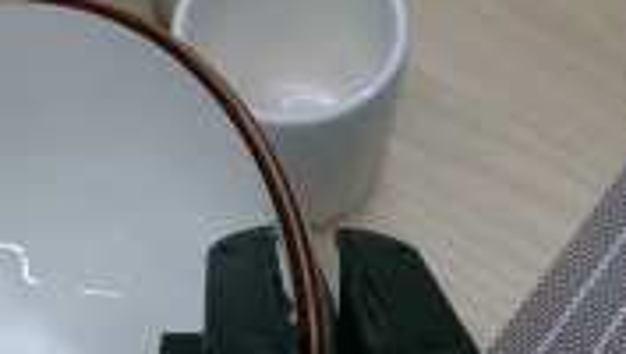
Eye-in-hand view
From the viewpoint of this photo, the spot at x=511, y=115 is 27.7 cm away.
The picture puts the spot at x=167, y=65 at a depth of 9.5 cm.
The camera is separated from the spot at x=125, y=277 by 12.2 cm.
